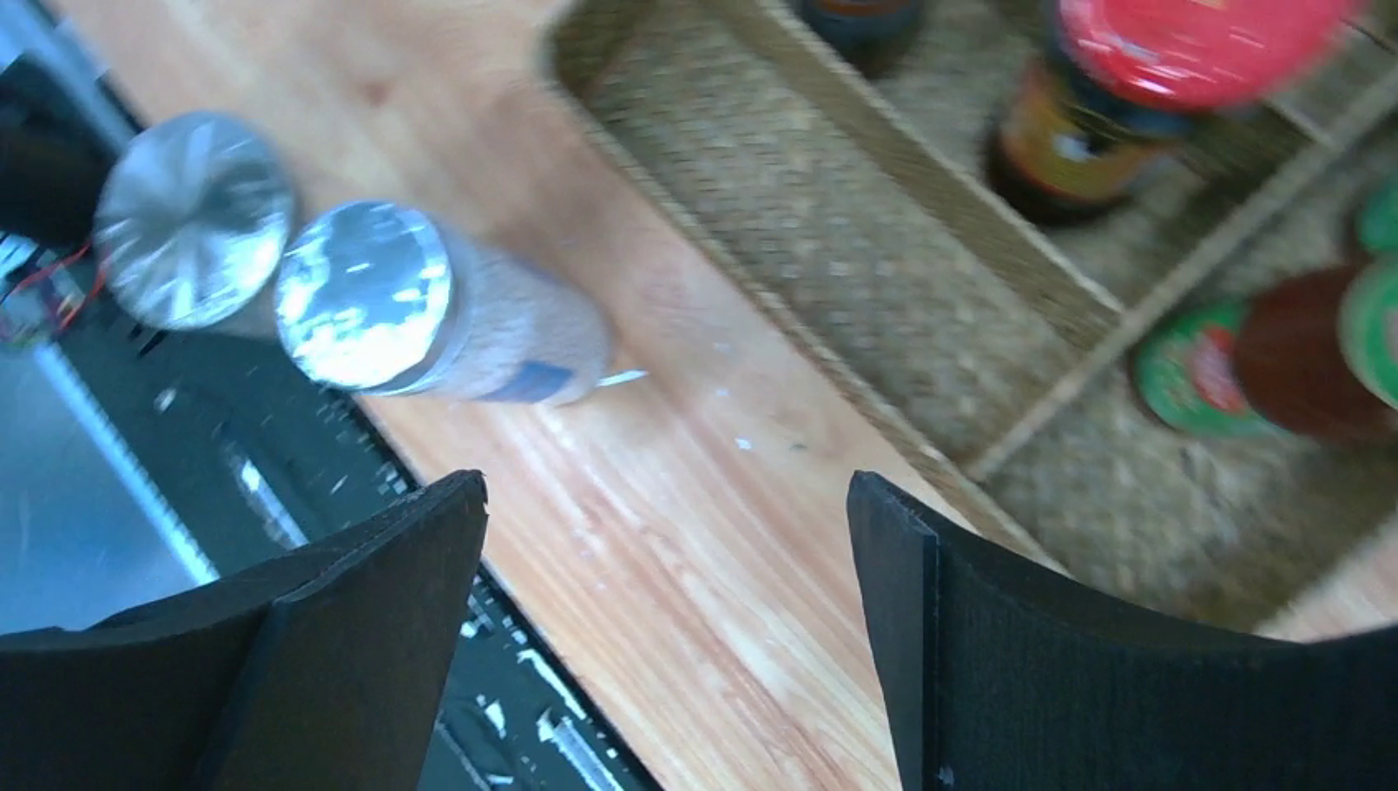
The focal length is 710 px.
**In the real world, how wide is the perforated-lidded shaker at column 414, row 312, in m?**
0.051 m

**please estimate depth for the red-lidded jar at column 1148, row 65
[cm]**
17.8 cm

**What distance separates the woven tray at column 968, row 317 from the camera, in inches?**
12.3 in

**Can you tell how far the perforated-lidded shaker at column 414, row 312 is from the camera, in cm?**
20.4 cm

